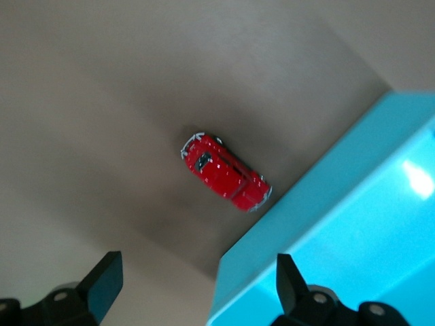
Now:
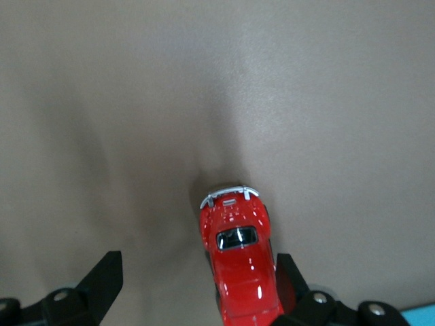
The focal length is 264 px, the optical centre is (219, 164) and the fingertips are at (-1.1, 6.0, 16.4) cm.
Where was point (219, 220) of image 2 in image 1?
[192, 157]
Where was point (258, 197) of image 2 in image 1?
[205, 135]
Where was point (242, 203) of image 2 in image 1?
[198, 142]
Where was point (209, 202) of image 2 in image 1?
[184, 153]
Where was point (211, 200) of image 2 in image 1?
[184, 151]
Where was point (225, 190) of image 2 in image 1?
[188, 141]
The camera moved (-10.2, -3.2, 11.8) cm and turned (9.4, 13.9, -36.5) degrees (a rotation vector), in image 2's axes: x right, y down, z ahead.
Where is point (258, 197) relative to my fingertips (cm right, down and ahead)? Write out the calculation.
In image 1: (205, 135)
Lens distortion: small
Without the rotation = (205, 135) rotated by (-9.4, -13.9, 36.5) degrees = (151, 153)
Parallax in x = 151 - 258 = -107 px
Pixels from centre = 151 - 219 = -68 px
Depth = (focal length * move right - pixels from centre * move ahead) / parallax = (264 * (-10.2) - (-68) * 11.8) / (-107) = (-2692.8 - (-802.4)) / (-107) = -1890.4 / (-107) = 17.7 cm
Right of the camera = (x - centre x) * depth / focal length = (258 - 219) * 17.7 / 264 = 2.6 cm
Down from the camera = (y - centre y) * depth / focal length = (197 - 164) * 17.7 / 264 = 2.2 cm
Offset = (right, down, depth) - fingertips = (2.6, 2.2, 17.7) - (-1.1, 6.0, 16.4) = (3.7, -3.8, 1.3) cm
Would closing now pinch that exact spot? no
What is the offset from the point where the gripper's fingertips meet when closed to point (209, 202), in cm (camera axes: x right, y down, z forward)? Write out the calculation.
In image 1: (184, 153)
Lens distortion: small
Without the rotation = (184, 153) rotated by (-9.4, -13.9, 36.5) degrees = (120, 154)
Parallax in x = 120 - 209 = -89 px
Pixels from centre = 120 - 219 = -99 px
Depth = (focal length * move right - pixels from centre * move ahead) / parallax = (264 * (-10.2) - (-99) * 11.8) / (-89) = (-2692.8 - (-1168.2)) / (-89) = -1524.6 / (-89) = 17.1 cm
Right of the camera = (x - centre x) * depth / focal length = (209 - 219) * 17.1 / 264 = -0.6 cm
Down from the camera = (y - centre y) * depth / focal length = (202 - 164) * 17.1 / 264 = 2.5 cm
Offset = (right, down, depth) - fingertips = (-0.6, 2.5, 17.1) - (-1.1, 6.0, 16.4) = (0.5, -3.5, 0.7) cm
Would closing now pinch that exact spot? no
